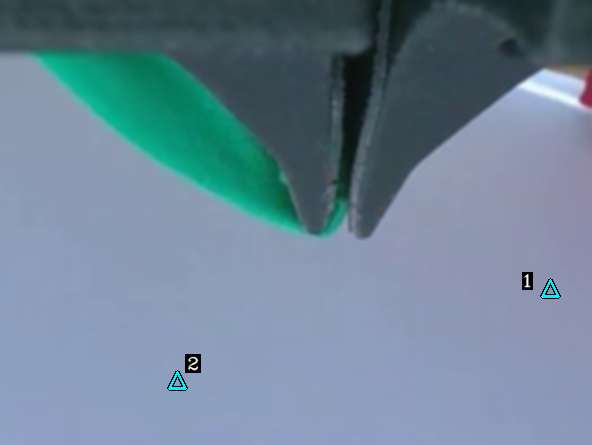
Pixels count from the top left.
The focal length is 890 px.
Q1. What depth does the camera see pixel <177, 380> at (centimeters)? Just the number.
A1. 68.4

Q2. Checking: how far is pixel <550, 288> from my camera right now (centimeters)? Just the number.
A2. 73.3

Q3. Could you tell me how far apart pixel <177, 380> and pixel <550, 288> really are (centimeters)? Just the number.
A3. 31.6

